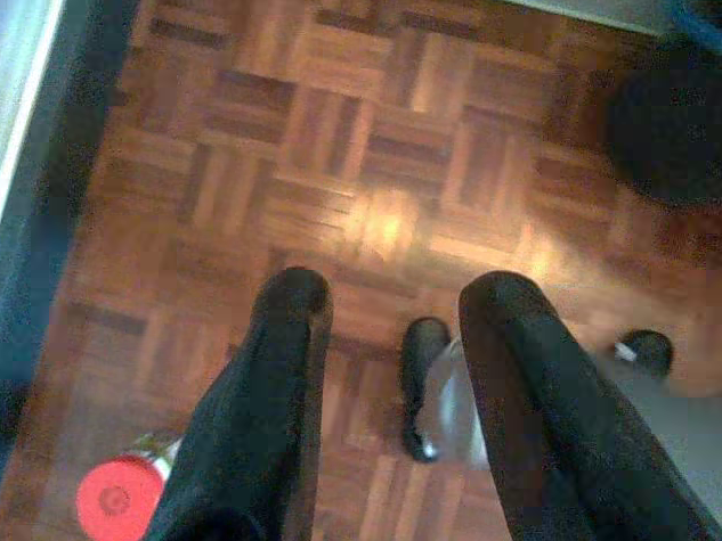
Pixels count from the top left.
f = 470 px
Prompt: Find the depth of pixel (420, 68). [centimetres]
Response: The depth is 67.4cm.

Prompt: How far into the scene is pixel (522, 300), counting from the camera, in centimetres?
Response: Its depth is about 8.6cm.

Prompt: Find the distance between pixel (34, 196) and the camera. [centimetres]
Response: 61.0cm.

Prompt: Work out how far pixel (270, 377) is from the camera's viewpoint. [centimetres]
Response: About 6.3cm from the camera.

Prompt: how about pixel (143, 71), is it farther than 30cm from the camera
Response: yes

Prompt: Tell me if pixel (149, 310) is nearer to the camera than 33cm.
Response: no

